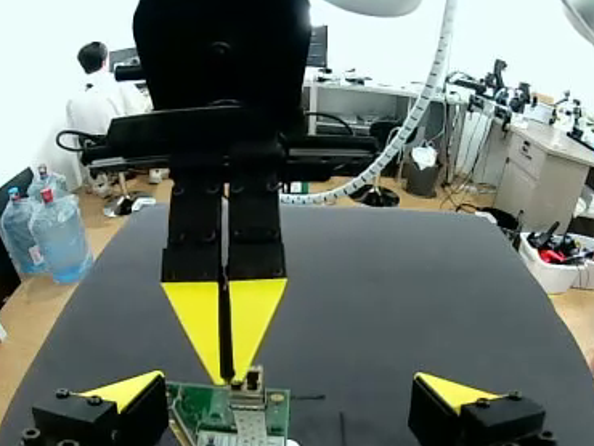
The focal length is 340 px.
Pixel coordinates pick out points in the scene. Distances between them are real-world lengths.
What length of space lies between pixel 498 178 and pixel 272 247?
2.609 meters

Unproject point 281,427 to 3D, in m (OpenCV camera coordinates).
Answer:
(-0.007, 0.103, 0.149)

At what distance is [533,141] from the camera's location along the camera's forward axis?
4.873 ft

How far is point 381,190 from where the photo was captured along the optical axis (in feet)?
7.932

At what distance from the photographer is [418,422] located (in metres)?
0.095

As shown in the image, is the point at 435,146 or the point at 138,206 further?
the point at 435,146

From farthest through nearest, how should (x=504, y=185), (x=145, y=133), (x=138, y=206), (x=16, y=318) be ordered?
(x=504, y=185)
(x=16, y=318)
(x=138, y=206)
(x=145, y=133)

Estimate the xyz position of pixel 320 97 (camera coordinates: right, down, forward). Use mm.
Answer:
(189, -1013, 2577)

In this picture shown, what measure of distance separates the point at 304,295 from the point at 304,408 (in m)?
0.153

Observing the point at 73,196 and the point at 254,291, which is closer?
the point at 254,291

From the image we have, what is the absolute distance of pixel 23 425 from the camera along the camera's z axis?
20.8 centimetres

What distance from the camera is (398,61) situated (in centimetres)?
251.6

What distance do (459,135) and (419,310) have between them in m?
2.451

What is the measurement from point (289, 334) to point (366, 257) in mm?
179

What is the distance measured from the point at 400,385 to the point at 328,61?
2719 millimetres

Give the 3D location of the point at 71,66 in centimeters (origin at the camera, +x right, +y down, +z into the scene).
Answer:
(-179.0, -132.0, 207.2)

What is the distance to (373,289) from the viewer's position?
0.420m

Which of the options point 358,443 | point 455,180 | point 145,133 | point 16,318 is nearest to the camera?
point 145,133

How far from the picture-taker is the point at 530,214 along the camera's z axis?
1580 mm

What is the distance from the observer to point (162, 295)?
1.298 ft

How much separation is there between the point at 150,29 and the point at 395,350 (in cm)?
35.3

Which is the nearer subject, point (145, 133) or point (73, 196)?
point (145, 133)

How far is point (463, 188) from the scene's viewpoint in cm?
255.9
